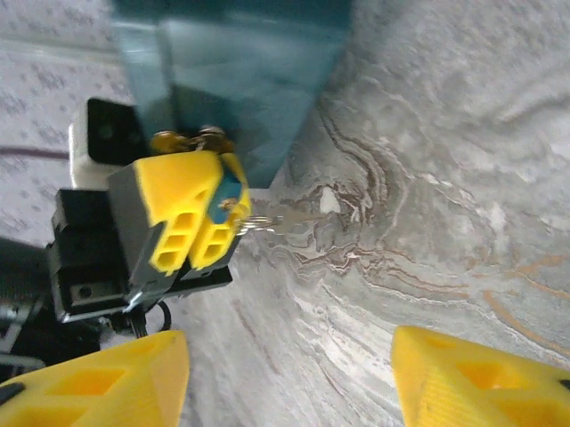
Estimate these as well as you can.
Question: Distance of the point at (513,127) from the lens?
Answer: about 11.2 centimetres

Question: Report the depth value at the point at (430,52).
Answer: about 13.9 centimetres

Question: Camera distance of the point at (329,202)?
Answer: about 21.0 centimetres

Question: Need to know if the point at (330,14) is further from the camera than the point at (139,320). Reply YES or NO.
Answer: NO

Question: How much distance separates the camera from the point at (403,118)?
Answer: about 15.4 centimetres

